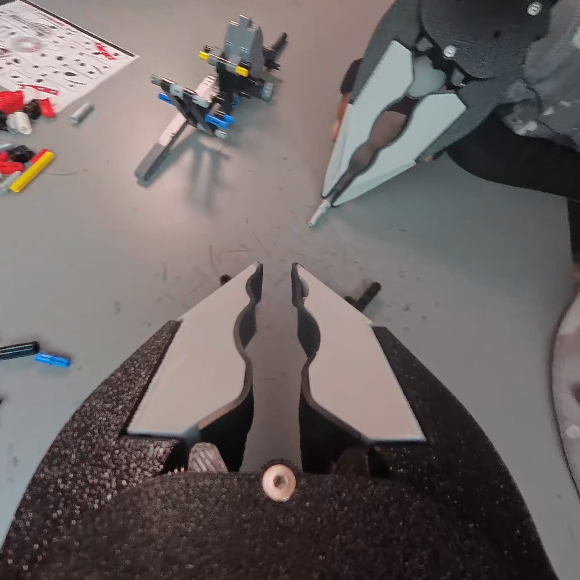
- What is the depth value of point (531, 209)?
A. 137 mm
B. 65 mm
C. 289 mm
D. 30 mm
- C
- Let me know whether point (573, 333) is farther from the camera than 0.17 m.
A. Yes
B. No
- A
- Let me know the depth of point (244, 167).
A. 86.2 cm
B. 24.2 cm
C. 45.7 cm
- B
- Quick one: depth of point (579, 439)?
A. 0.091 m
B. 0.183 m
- B
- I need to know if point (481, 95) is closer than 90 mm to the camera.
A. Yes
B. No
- B
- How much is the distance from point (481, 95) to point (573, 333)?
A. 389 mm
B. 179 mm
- B
